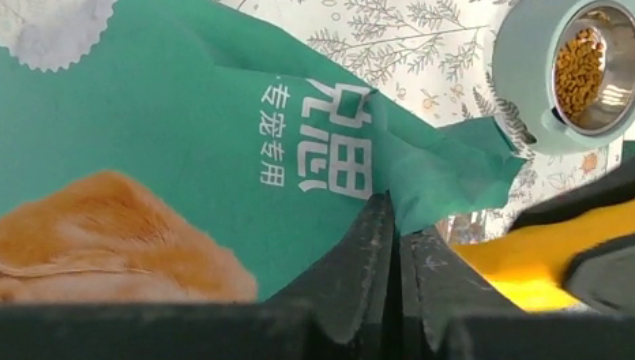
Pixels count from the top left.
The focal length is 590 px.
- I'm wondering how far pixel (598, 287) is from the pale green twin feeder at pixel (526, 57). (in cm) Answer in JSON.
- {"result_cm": 34.1}
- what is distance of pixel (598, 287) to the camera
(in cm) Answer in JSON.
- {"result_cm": 17.4}
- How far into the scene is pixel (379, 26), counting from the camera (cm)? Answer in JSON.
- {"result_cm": 45.1}
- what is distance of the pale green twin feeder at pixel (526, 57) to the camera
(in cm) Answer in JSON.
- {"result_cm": 47.3}
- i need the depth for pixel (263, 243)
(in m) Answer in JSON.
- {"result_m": 0.156}
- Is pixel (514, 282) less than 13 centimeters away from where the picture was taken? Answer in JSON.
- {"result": false}
